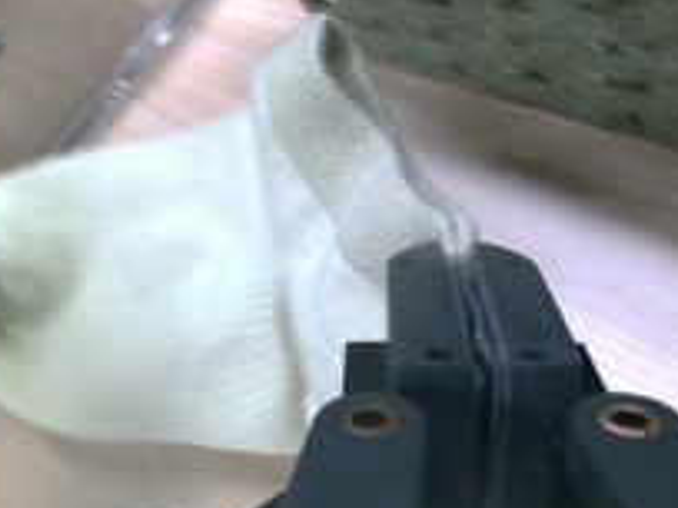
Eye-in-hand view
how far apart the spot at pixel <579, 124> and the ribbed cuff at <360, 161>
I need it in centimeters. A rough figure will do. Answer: Around 8 centimeters, point to point.
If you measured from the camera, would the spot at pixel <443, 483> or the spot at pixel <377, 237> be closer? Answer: The spot at pixel <443, 483> sits closer.
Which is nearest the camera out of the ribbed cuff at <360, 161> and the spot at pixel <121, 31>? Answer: Looks like the ribbed cuff at <360, 161>.
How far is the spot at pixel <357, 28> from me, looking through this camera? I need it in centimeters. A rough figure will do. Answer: Roughly 22 centimeters.
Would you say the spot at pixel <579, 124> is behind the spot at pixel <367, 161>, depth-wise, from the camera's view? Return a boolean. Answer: True
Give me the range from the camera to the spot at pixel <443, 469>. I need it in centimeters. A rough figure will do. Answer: Around 8 centimeters.
